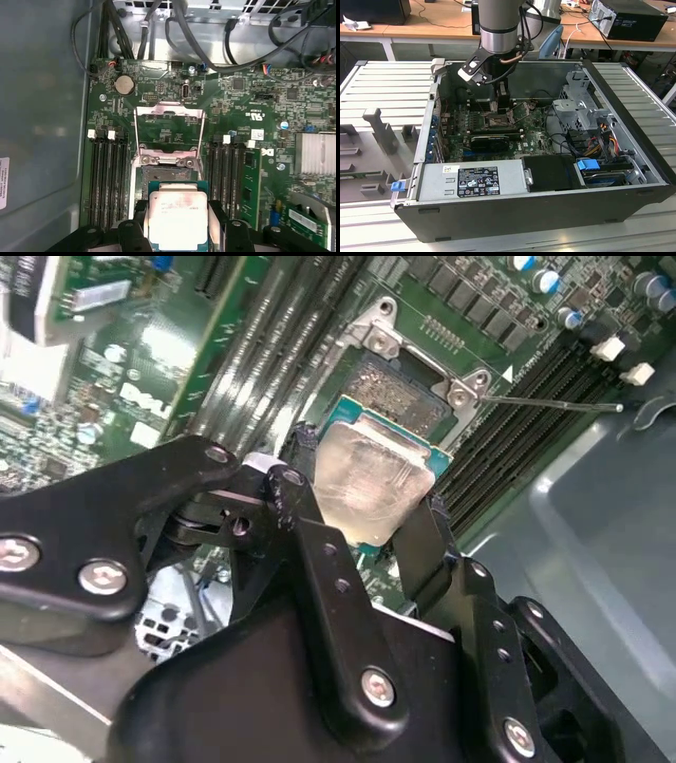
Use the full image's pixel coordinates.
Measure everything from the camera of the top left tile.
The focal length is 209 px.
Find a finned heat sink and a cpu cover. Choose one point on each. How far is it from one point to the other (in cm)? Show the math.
Finned heat sink: pixel (315, 152), depth ≈ 20.8 cm
Cpu cover: pixel (168, 131), depth ≈ 22.3 cm
Offset in the image plane ≈ 15.0 cm
Depth offset = 22.3 - 20.8 = 1.5 cm
Total distance = √(offset in the image plane² + depth offset²) = √(15.0² + 1.5²) = 15.1 cm
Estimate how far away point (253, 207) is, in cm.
19.1
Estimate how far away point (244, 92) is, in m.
0.224
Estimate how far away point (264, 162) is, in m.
0.220
